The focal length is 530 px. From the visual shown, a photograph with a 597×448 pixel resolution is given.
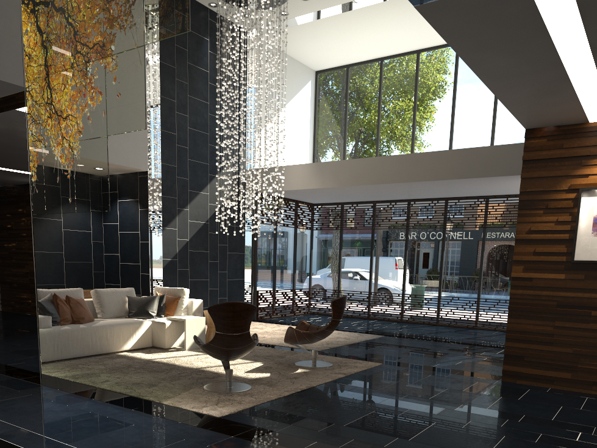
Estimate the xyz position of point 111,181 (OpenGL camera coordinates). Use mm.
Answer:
(-3428, 740, -10138)

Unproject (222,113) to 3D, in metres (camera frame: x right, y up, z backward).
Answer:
(-1.37, 1.92, -10.28)

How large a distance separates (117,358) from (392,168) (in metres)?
6.06

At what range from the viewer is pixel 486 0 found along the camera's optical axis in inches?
134

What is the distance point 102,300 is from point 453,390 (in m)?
5.03

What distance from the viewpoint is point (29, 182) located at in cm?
330

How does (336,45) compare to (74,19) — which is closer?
(74,19)

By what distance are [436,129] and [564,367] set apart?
24.8 feet

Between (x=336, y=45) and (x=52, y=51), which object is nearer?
(x=52, y=51)

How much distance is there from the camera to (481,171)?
929 centimetres

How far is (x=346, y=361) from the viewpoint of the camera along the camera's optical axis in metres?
6.90

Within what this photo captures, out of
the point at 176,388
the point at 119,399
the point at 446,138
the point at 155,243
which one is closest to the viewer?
the point at 119,399

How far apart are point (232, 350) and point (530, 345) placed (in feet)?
11.1

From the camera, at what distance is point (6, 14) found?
10.8 ft

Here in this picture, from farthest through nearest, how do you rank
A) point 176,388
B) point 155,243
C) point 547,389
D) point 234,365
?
1. point 155,243
2. point 234,365
3. point 547,389
4. point 176,388

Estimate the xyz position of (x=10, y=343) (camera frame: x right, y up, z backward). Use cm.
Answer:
(-174, -70, -308)

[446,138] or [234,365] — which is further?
[446,138]

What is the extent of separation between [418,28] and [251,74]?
3482 millimetres

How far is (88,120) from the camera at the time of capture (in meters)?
4.52

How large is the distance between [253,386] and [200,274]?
5466 mm

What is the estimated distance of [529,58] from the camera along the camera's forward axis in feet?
13.8

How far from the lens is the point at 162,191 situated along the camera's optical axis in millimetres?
9830

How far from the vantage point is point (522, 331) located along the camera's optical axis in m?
5.88
